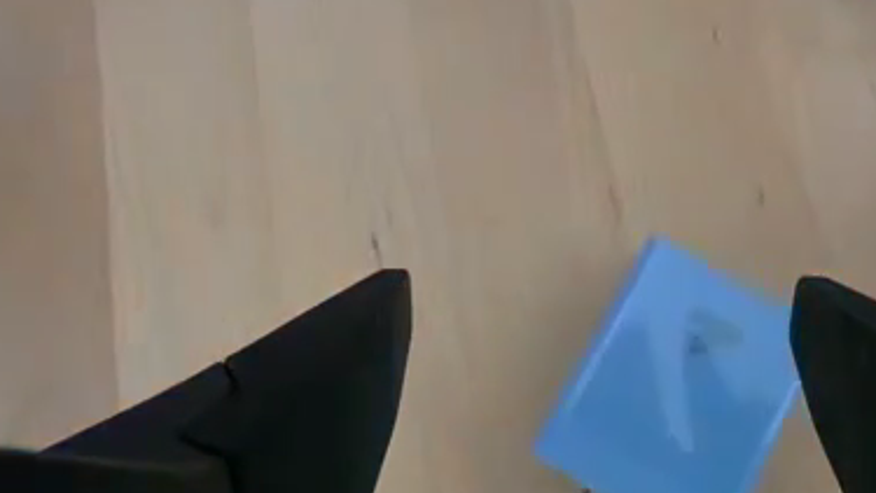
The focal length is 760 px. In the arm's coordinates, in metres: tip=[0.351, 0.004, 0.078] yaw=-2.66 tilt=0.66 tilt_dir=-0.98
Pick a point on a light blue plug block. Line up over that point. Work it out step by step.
Light blue plug block: at (678, 398)
Spot straight below the gripper: (598, 343)
Offset right in the picture: about 0.017 m
Offset up in the picture: about -0.011 m
Picture right, in the arm's axes = (cos(yaw), sin(yaw)) = (cos(-2.66), sin(-2.66)) = (-0.886, -0.463)
Picture up, in the arm's axes = (-sin(yaw), cos(yaw)) = (0.463, -0.886)
Move = offset right * picture right + offset up * picture up = 0.017 * (-0.886, -0.463) + (-0.011) * (0.463, -0.886) = (-0.020, 0.002) m
Goal = tip + move = (0.351, 0.004) + (-0.020, 0.002) = (0.331, 0.006) m
Distance to move = sqrt((-0.020)^2 + 0.002^2) = 0.02010 m
Lined up already (within 0.02 m)? 0.02010 >= 0.02, so no
